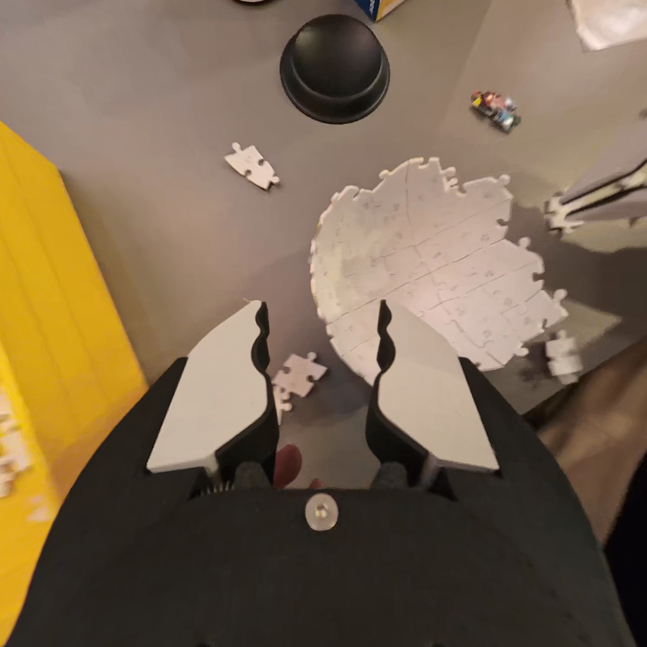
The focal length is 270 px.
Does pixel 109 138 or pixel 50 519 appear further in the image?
pixel 109 138

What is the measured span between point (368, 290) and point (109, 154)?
22.9cm

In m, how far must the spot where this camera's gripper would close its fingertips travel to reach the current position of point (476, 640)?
0.120

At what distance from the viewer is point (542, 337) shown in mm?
218

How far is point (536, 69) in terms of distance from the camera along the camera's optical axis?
0.235m

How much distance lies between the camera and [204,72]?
0.728 feet

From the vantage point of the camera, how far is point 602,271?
224mm

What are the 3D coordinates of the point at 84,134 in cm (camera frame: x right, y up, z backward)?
(-18.7, 14.8, -21.3)

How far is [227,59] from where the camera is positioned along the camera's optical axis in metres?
0.224

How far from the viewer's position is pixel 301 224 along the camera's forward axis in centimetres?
21.6

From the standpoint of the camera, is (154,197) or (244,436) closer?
(244,436)

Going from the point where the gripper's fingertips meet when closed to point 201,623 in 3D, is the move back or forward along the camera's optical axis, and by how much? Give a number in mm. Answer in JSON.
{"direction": "back", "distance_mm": 105}

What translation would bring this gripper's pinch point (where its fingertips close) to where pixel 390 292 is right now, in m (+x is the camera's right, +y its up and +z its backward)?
(0.045, 0.011, -0.043)

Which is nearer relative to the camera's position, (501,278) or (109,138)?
(501,278)

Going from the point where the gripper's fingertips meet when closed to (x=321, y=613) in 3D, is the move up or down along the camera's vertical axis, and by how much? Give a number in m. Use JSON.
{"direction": "down", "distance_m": 0.051}

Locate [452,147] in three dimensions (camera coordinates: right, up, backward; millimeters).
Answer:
(108, 147, -227)

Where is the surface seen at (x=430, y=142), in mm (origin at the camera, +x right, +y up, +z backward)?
(89, 151, -226)

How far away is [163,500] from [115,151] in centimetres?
26.8

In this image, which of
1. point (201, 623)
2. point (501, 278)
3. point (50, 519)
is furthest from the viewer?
point (50, 519)

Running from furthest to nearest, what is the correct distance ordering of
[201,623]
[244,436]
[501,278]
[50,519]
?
[50,519] → [501,278] → [244,436] → [201,623]

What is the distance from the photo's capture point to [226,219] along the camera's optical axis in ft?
0.699

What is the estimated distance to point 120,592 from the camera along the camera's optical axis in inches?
1.59

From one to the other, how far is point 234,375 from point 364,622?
0.061 metres

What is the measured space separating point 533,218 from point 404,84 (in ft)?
0.511

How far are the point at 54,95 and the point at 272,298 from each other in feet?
0.774

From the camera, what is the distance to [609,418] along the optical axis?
0.235 metres
